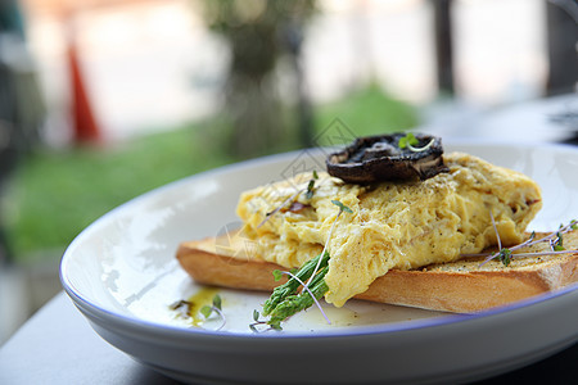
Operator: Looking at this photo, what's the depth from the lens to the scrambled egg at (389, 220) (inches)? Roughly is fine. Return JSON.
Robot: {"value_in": 16}
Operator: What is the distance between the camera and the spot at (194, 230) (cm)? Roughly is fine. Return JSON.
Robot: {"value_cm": 51}
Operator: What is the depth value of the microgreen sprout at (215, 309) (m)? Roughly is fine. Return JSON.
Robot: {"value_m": 0.42}
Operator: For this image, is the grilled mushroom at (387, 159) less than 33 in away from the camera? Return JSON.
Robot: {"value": true}
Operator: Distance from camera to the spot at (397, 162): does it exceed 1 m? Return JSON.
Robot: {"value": false}
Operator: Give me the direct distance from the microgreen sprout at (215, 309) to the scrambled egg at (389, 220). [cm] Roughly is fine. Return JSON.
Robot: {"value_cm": 9}
